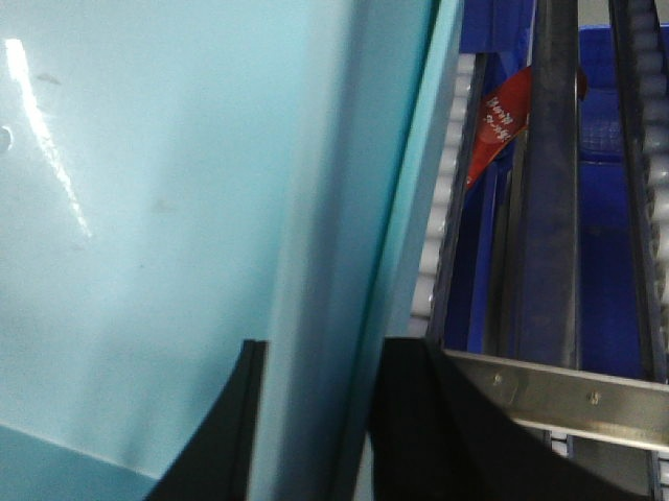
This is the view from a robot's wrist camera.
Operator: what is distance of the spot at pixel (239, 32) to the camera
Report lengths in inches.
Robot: 7.4in
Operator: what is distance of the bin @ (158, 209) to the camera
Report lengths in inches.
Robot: 7.5in
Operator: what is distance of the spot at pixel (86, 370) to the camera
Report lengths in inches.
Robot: 7.8in
